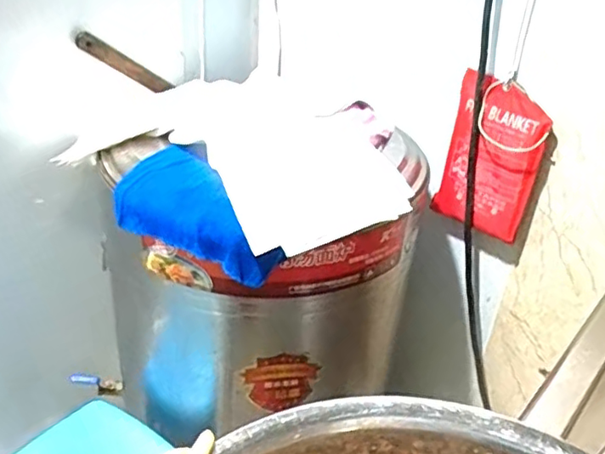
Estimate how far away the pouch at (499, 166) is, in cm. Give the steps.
Opposite edges: (518, 84), (475, 228)
Real size ≈ 29.3 cm
Size in pixels = √((518 − 475)² + (228 − 84)²) = 150 px
Focal length ≈ 600 px
Depth = focal length × real size / size in pixels = 600 × 29.3 / 150 = 117.2 cm
